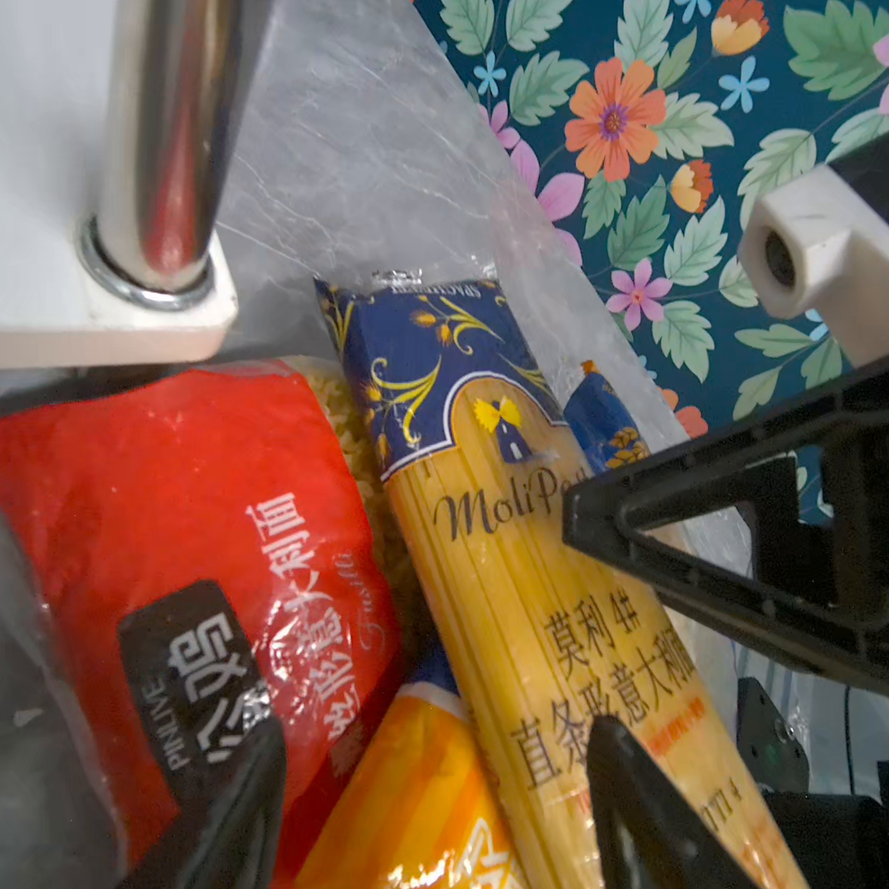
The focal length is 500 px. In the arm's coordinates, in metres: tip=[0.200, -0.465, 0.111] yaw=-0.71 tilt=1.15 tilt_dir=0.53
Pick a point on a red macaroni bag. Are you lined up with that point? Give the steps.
Red macaroni bag: pixel (187, 500)
Where the gripper would land if lowered vertically: (260, 776)
Gap right in the picture ≈ -0.047 m
Gap up in the picture ≈ 0.053 m
Picture right, in the arm's axes = (cos(yaw), sin(yaw)) = (cos(-0.71), sin(-0.71)) = (0.758, -0.652)
Picture up, in the arm's axes = (-sin(yaw), cos(yaw)) = (0.652, 0.758)
Move = gap right × picture right + gap up × picture up = -0.047 × (0.758, -0.652) + 0.053 × (0.652, 0.758) = (-0.001, 0.071) m
Goal = tip + move = (0.200, -0.465) + (-0.001, 0.071) = (0.199, -0.394) m
Distance to move = √((-0.001)² + 0.071²) = 0.071 m
Lined up (within 0.02 m)? 0.071 ≥ 0.02, so no
